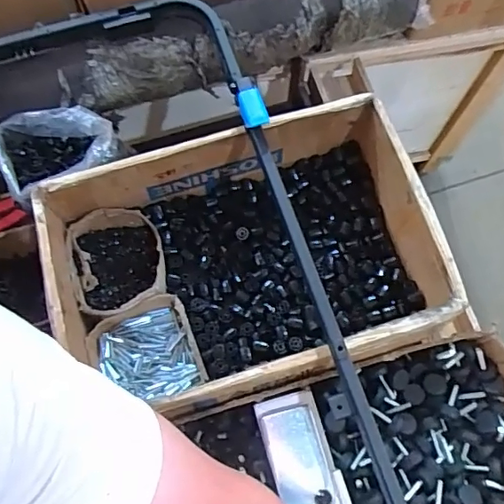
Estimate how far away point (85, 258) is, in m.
0.776
